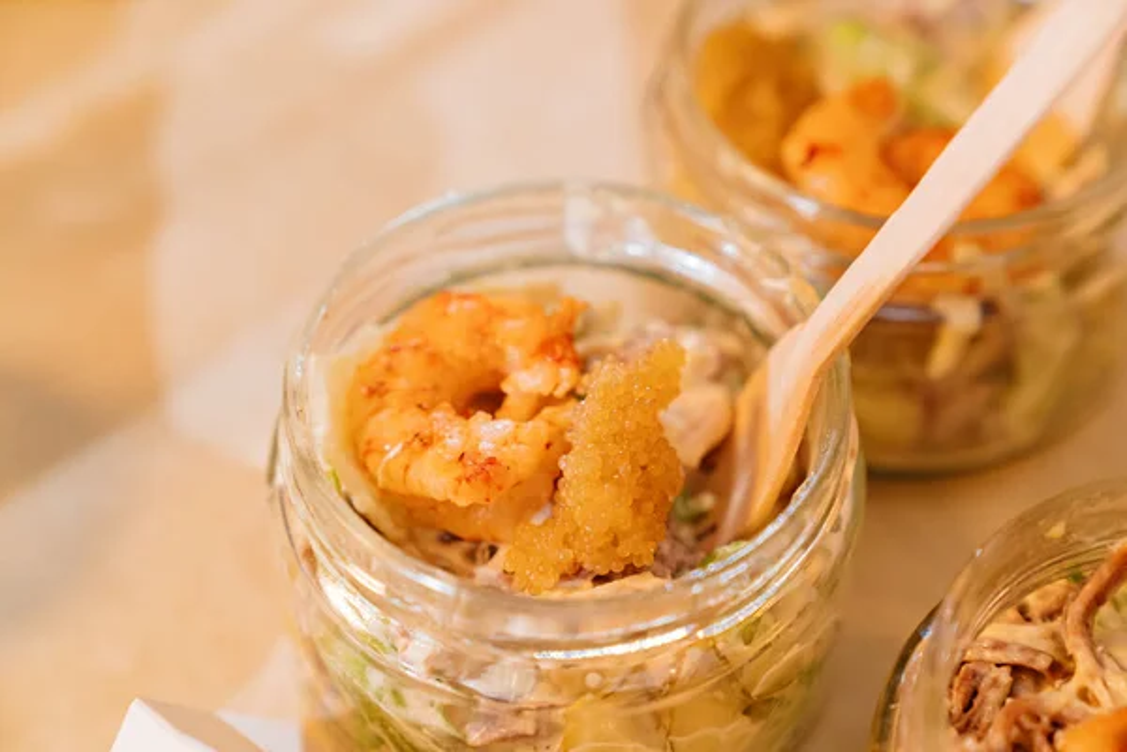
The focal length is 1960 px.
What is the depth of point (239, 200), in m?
0.368
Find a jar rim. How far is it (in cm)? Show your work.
Position in the image: (483, 593)
Edge pixels: (286, 384), (833, 469)
Size in pixels = sqrt((833 - 286)**2 + (469 - 384)**2) = 554 px
Real size ~ 7.4 cm
Distance = focal length * real size / size in pixels = 1960 * 7.4 / 554 = 26.2 cm
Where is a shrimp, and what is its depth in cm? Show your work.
Position in the image: (457, 401)
Edge pixels: (414, 508), (526, 301)
Size in pixels = sqrt((526 - 414)**2 + (508 - 301)**2) = 235 px
Real size ~ 3.3 cm
Distance = focal length * real size / size in pixels = 1960 * 3.3 / 235 = 27.5 cm
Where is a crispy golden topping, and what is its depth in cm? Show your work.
Position in the image: (609, 478)
Edge pixels: (541, 591), (673, 343)
Size in pixels = sqrt((673 - 541)**2 + (591 - 343)**2) = 281 px
Real size ~ 3.7 cm
Distance = focal length * real size / size in pixels = 1960 * 3.7 / 281 = 25.8 cm
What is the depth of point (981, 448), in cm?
32.3
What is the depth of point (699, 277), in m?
0.311
